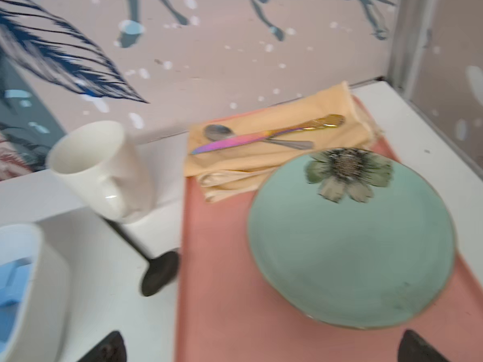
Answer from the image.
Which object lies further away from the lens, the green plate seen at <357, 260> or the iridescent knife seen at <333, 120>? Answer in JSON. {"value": "iridescent knife"}
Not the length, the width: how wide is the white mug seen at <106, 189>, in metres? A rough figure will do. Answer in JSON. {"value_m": 0.08}
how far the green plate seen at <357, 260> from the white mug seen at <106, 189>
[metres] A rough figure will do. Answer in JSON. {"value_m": 0.25}
